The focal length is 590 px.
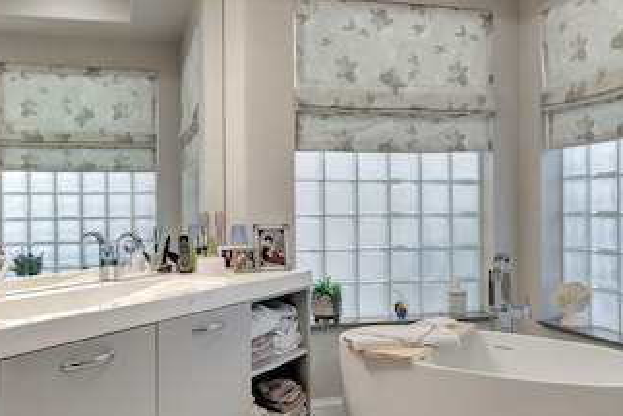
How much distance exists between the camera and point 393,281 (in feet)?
11.0

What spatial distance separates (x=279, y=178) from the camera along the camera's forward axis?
2.99m

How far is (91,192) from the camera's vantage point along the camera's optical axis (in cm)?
233

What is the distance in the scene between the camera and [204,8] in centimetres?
286

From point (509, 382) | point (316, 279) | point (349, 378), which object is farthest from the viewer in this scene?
point (316, 279)

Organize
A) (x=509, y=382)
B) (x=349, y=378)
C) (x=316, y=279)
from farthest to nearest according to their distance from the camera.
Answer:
(x=316, y=279), (x=349, y=378), (x=509, y=382)

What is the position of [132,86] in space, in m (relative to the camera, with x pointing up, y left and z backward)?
(0.51, 0.75, -2.44)

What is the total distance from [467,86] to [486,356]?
4.74ft

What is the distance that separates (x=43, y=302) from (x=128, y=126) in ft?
2.58

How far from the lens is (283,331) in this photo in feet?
8.72

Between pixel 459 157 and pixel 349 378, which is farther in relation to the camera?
pixel 459 157

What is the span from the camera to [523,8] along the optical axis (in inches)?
133

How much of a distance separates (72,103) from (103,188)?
36 centimetres

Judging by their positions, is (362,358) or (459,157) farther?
(459,157)

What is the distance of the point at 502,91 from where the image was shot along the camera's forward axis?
3382 mm

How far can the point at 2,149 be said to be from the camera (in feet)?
6.63

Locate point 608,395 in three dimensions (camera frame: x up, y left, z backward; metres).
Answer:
(-0.62, -0.98, -2.04)

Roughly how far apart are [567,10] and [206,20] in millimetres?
1820

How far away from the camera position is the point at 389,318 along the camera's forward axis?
3.32 m

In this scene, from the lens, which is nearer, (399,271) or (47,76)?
(47,76)

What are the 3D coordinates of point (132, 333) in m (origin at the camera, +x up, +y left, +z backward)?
(-0.38, 0.55, -1.79)

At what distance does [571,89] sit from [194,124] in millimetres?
1872

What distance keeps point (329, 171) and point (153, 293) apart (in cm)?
140
